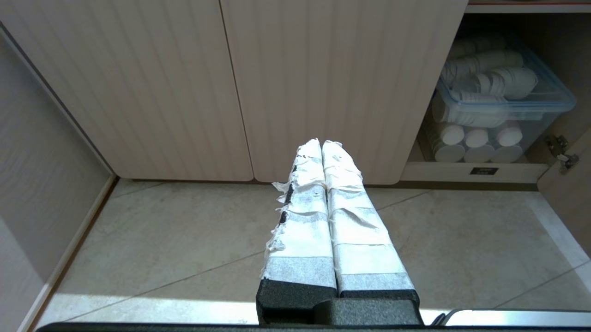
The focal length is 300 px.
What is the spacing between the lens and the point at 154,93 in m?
0.654

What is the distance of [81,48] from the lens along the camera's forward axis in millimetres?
580

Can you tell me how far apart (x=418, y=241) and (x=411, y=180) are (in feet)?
0.582

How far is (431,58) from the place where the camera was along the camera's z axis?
57.3cm

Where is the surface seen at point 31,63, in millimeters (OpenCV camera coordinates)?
(-576, -231, 640)

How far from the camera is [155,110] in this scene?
691 mm

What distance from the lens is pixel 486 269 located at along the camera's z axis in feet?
2.480

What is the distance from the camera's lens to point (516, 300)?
2.314 ft

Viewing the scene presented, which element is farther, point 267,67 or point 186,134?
point 186,134

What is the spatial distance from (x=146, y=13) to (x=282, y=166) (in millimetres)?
464

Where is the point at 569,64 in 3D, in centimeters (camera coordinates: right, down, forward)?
(68.9, -26.9, 75.9)

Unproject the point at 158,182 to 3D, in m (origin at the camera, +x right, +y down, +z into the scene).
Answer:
(-0.440, 0.040, 0.945)

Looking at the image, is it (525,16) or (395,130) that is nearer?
(395,130)

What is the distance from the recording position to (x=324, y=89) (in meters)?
0.633

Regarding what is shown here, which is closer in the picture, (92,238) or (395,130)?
(395,130)

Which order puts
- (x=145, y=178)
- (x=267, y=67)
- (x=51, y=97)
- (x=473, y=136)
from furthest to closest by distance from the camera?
(x=145, y=178) → (x=473, y=136) → (x=51, y=97) → (x=267, y=67)

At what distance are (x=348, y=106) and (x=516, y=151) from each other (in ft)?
1.742

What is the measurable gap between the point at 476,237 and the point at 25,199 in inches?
43.57

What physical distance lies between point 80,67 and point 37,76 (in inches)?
5.48

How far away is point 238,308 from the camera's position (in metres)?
0.700

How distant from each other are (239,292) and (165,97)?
0.486 m

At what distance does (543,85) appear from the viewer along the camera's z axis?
0.787 metres

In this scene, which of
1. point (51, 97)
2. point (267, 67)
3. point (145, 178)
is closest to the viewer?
point (267, 67)
